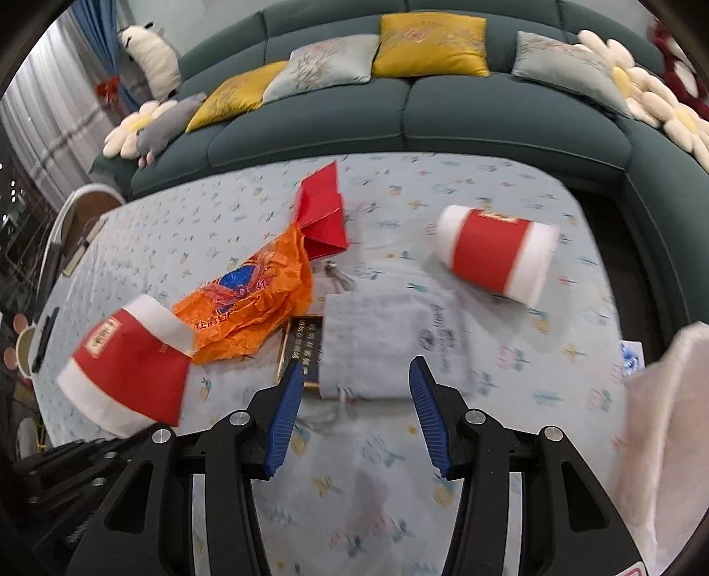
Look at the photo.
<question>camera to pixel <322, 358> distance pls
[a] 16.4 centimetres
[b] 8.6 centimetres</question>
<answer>a</answer>
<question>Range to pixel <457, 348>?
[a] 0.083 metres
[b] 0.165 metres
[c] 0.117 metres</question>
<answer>b</answer>
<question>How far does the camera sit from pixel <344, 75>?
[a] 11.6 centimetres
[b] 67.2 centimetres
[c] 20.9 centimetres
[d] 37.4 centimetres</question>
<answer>b</answer>
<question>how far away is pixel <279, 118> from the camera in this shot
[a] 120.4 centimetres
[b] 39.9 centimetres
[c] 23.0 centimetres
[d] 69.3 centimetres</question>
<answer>d</answer>
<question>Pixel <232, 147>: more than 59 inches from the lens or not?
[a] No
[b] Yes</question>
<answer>a</answer>
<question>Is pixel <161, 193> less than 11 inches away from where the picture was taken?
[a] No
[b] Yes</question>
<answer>a</answer>
